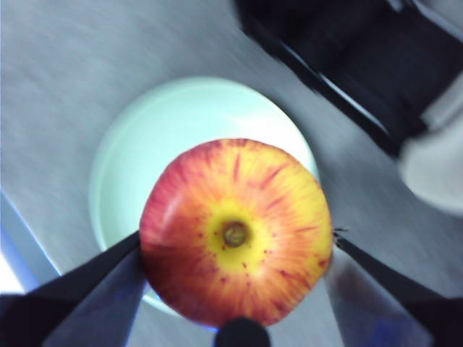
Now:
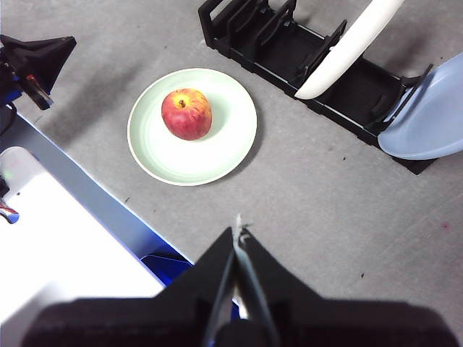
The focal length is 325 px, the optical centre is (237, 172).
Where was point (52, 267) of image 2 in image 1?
out of view
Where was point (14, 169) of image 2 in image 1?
out of view
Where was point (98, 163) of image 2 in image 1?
[51, 227]
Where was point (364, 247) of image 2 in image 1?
out of view
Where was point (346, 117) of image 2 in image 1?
out of view
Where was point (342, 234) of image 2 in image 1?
out of view
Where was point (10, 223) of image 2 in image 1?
out of view
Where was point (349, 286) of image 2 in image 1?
out of view
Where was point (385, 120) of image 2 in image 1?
out of view
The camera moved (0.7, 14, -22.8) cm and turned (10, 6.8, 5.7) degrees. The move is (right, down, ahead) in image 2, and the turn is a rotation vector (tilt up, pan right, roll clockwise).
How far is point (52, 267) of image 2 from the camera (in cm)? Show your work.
Same point in image 1: out of view, so can't triangulate
Depth by eye: about 46.3 cm
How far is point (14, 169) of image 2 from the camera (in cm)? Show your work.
Same point in image 1: out of view, so can't triangulate
Depth by eye: about 52.1 cm
